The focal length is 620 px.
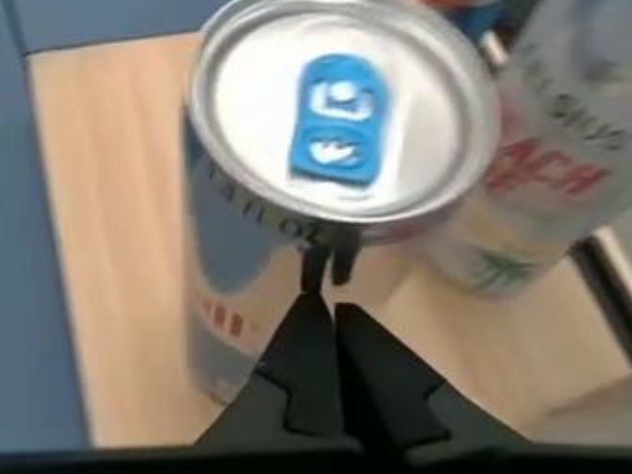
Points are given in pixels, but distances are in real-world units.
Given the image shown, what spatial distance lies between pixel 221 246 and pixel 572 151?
0.337 ft

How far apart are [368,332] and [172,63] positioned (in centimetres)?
21.3

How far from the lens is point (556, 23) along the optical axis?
0.151m

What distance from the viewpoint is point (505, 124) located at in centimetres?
17.8

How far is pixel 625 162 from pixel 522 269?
6.6 centimetres

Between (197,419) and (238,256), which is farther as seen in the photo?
(197,419)

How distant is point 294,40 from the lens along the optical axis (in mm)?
108

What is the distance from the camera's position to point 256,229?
10.0 cm

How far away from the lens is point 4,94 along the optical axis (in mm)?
303

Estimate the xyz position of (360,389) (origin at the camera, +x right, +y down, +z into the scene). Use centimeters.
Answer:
(0.6, 1.9, 8.0)

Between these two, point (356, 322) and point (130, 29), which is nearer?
point (356, 322)

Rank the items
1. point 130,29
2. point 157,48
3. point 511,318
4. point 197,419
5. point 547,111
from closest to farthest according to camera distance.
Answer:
point 547,111, point 197,419, point 511,318, point 157,48, point 130,29

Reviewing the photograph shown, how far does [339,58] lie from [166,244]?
0.144m

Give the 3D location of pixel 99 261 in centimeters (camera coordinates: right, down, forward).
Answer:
(-8.0, 0.9, 22.5)

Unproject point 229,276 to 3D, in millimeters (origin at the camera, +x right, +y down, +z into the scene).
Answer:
(-16, 7, 115)

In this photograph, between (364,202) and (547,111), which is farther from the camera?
(547,111)

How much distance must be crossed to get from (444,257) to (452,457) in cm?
17.8

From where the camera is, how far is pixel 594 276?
0.285m

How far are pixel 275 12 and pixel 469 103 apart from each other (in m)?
0.037

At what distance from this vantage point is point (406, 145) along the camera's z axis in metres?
0.101

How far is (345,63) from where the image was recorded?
106 mm

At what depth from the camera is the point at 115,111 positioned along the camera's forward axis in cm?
25.5

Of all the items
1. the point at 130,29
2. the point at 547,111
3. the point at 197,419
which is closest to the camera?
the point at 547,111
